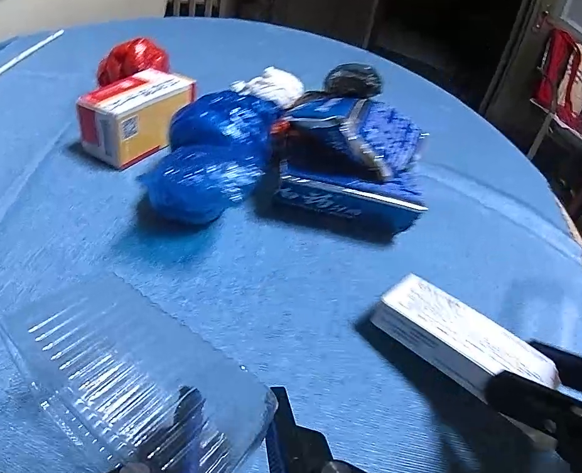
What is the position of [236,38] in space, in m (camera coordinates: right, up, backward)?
(-0.072, 0.312, -0.546)

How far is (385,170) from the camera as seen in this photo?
0.226 meters

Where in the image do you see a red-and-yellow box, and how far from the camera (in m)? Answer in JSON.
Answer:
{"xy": [135, 118], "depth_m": 0.238}

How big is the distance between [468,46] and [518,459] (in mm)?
3853

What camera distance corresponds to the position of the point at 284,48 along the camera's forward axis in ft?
1.795

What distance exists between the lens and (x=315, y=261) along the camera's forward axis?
0.226 metres

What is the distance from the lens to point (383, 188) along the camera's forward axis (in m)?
0.231

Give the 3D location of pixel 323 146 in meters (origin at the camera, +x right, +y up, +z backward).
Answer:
(0.020, 0.054, -0.228)

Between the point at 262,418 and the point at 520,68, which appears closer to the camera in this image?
the point at 262,418

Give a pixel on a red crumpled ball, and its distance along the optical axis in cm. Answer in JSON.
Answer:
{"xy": [131, 57], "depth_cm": 28.4}

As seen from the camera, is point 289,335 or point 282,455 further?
point 289,335

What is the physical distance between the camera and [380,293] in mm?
220

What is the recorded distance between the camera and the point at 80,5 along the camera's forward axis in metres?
0.569

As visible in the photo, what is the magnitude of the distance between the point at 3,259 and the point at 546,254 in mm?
430

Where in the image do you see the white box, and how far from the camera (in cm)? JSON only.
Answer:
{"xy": [454, 331], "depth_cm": 17.1}

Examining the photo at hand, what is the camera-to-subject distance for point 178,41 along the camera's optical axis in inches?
19.67

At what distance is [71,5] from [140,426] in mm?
770

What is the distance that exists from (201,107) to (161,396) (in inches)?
7.06

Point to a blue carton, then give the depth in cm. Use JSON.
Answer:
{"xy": [347, 164], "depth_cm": 23.1}

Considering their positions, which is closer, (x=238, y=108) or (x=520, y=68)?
(x=238, y=108)

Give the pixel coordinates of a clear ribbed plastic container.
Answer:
[116, 365]

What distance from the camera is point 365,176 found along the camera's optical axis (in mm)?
232
